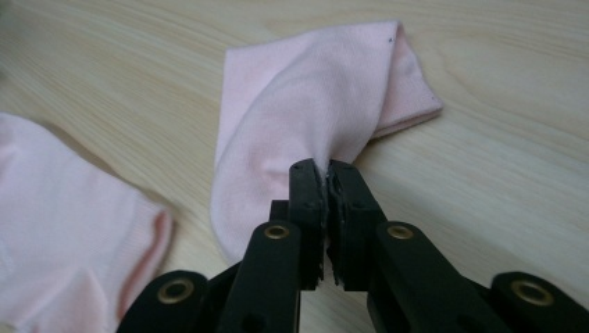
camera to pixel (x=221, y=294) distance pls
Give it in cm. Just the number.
6.4

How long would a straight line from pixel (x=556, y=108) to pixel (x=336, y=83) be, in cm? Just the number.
8.0

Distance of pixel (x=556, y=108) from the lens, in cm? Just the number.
10.8

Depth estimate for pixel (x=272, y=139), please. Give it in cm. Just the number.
11.1

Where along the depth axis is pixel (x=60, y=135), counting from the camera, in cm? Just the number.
18.3

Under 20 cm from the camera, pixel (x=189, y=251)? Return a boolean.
true

